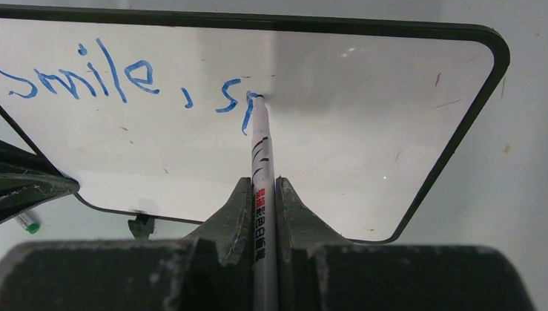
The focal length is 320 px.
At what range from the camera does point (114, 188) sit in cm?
27.9

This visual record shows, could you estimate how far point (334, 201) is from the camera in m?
0.245

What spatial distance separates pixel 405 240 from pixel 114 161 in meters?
0.269

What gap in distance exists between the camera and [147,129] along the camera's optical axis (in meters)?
0.209

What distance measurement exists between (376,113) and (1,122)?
15.99 inches

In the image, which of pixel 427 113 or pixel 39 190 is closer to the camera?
pixel 427 113

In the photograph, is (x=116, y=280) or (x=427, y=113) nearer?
(x=116, y=280)

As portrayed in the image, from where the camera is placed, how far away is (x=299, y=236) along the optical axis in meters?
0.080

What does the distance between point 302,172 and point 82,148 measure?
16.6 centimetres

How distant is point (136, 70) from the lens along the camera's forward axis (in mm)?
171

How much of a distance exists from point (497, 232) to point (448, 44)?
0.240 metres

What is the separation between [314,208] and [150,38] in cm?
17.1

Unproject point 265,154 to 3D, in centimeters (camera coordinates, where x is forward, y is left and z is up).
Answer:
(13.6, 0.4, 0.0)

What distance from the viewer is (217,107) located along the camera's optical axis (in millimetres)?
186

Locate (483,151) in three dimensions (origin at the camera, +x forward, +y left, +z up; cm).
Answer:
(29.9, -19.5, 0.4)

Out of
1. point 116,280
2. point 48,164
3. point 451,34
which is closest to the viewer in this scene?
point 116,280

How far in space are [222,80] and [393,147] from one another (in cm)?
10.7

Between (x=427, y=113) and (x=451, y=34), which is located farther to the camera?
(x=427, y=113)

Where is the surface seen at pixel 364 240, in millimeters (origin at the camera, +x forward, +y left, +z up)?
(285, -80, -75)

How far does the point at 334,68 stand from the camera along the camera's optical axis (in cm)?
15.5

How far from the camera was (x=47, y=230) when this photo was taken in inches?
13.64

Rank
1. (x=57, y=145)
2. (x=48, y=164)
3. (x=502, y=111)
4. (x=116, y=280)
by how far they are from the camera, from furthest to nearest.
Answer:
(x=502, y=111) > (x=48, y=164) > (x=57, y=145) > (x=116, y=280)

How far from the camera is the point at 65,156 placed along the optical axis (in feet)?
0.822
